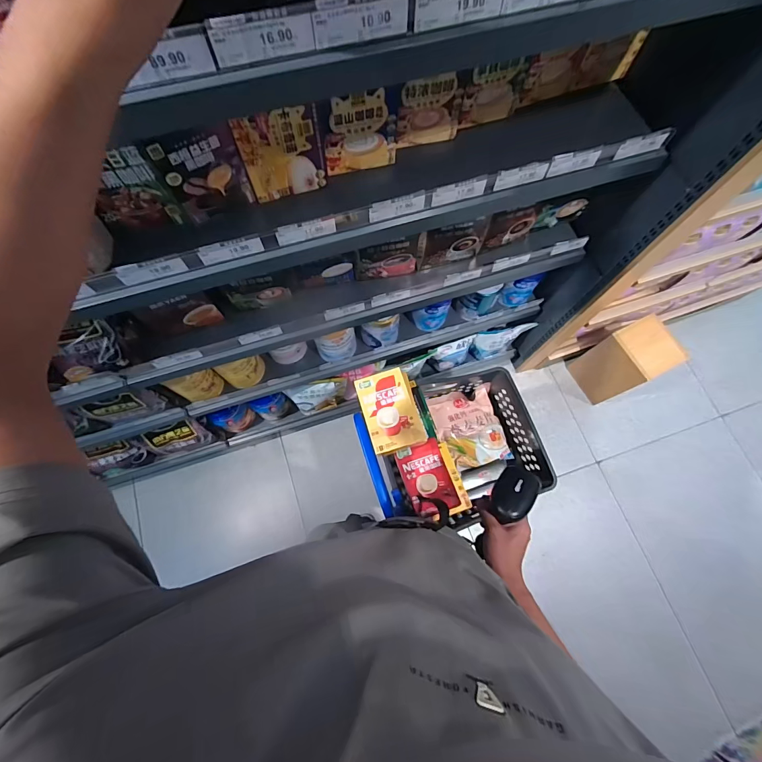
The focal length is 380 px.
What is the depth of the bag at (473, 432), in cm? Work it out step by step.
Edge pixels: (453, 391), (478, 468)
True size ≈ 25.5 cm
Size in pixels = √((478 − 453)² + (468 − 391)²) = 81 px
Distance = focal length × true size ÷ size in pixels = 380 × 25.5 ÷ 81 = 119.6 cm
